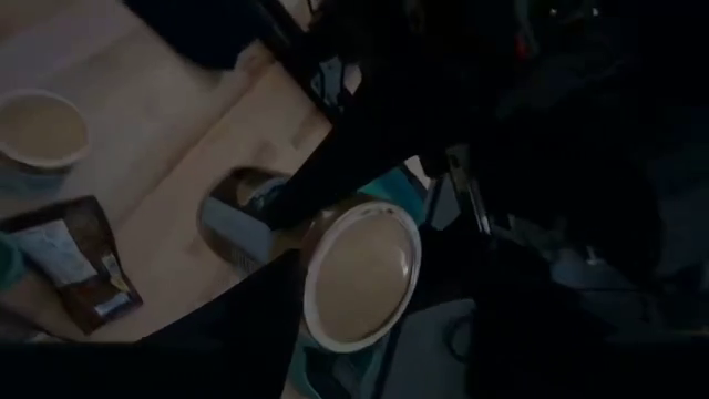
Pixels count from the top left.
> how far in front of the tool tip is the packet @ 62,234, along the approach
0.202 meters or so.
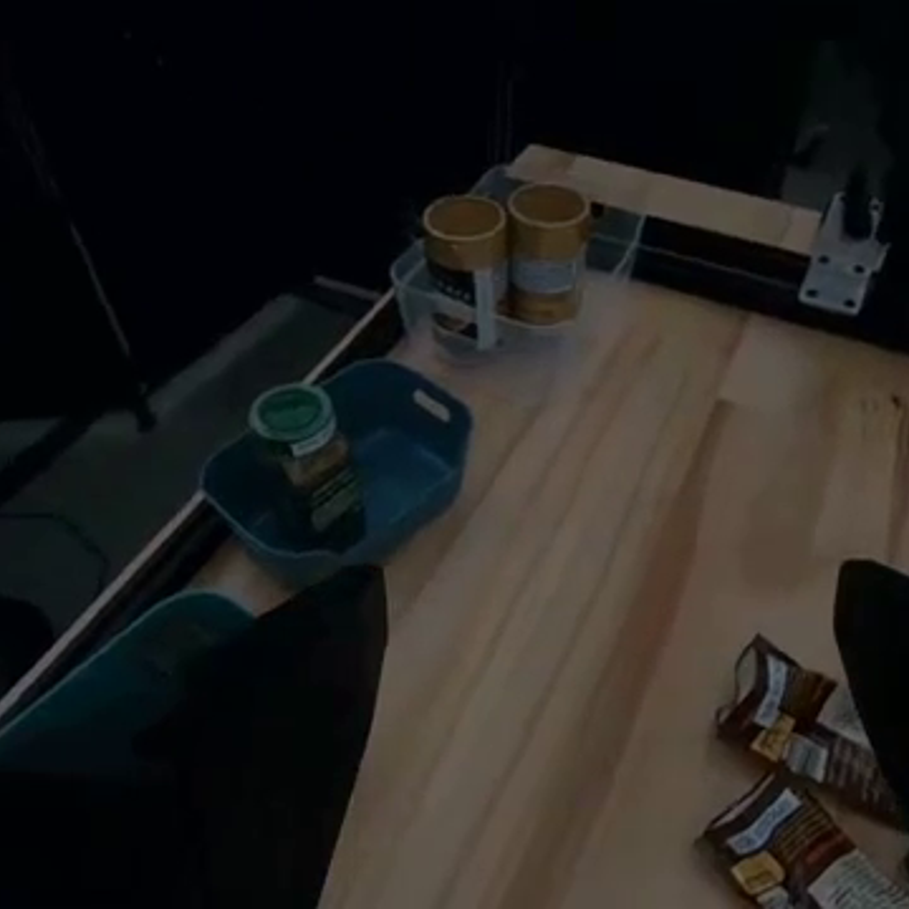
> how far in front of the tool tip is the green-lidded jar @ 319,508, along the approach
0.332 meters or so.
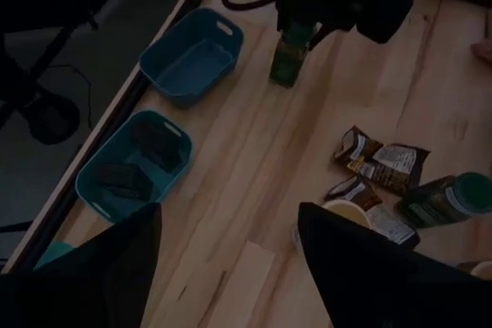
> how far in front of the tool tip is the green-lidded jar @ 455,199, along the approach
0.184 meters or so.
